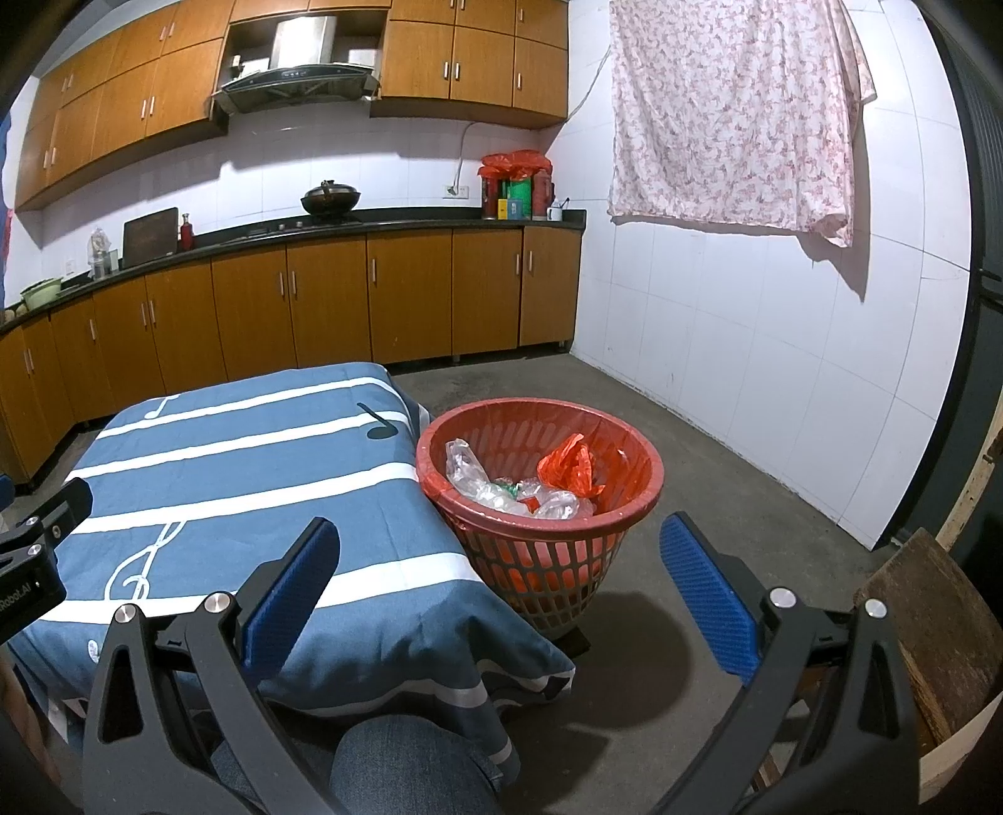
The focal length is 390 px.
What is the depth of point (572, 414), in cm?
54.3
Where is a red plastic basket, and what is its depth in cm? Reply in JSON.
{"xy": [548, 570], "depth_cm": 36.5}
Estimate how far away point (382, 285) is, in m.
1.68
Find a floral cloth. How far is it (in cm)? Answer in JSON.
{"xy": [708, 125], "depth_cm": 104.4}
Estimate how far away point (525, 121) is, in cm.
192.9
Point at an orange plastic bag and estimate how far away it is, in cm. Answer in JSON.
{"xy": [565, 468], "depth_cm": 47.5}
